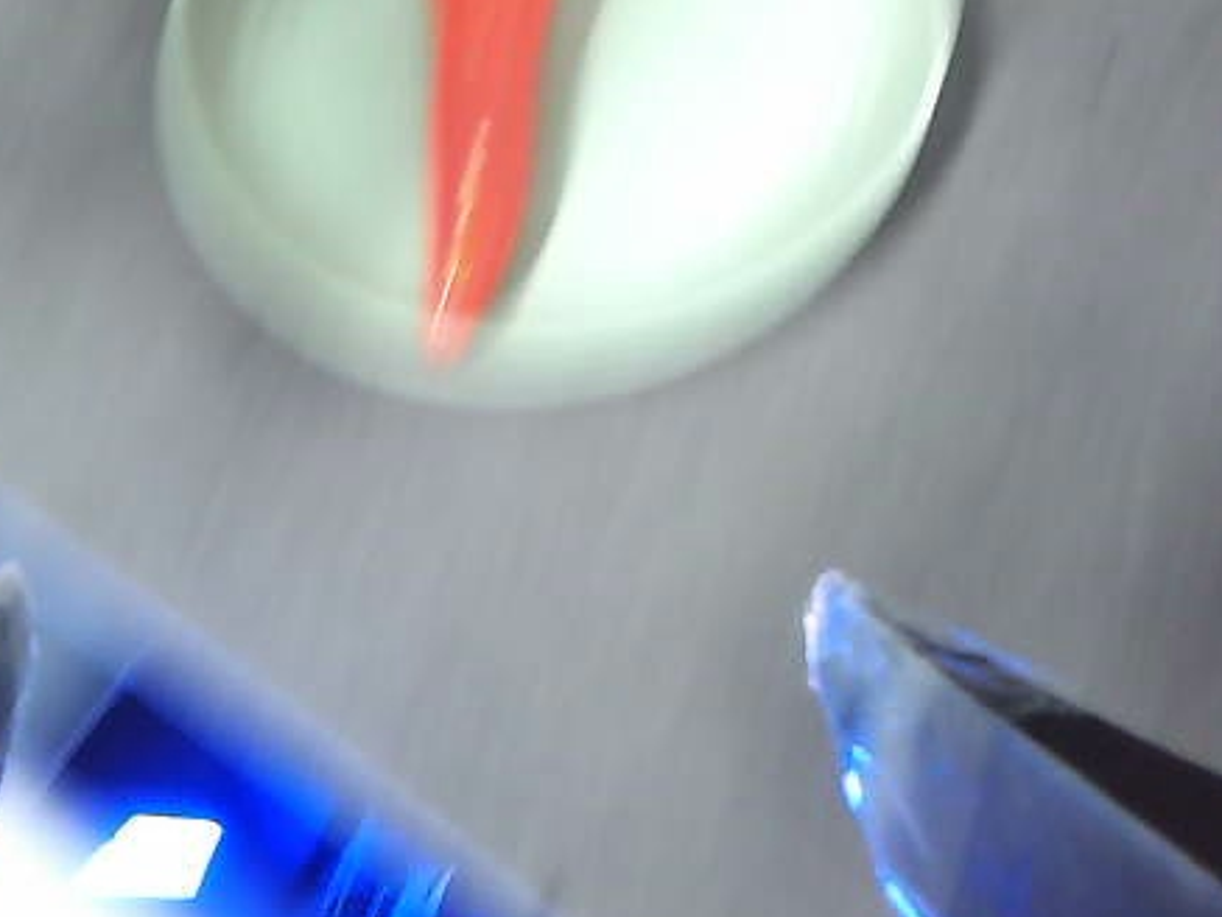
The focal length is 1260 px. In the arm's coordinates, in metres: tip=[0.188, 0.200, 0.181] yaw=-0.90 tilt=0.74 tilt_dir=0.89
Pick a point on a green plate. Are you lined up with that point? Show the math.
Green plate: pixel (756, 23)
Where the gripper would land if lowered vertically: (562, 730)
Gap right in the image ≈ 0.056 m
Gap up in the image ≈ 0.177 m
Image right, in the arm's axes = (cos(yaw), sin(yaw)) = (cos(-0.90), sin(-0.90)) = (0.622, -0.783)
Image up, in the arm's axes = (-sin(yaw), cos(yaw)) = (0.783, 0.622)
Move = gap right × image right + gap up × image up = 0.056 × (0.622, -0.783) + 0.177 × (0.783, 0.622) = (0.173, 0.066) m
Target = tip + move = (0.188, 0.200) + (0.173, 0.066) = (0.361, 0.266) m
Distance to move = √(0.173² + 0.066²) = 0.185 m
Lined up (within 0.02 m)? 0.185 ≥ 0.02, so no
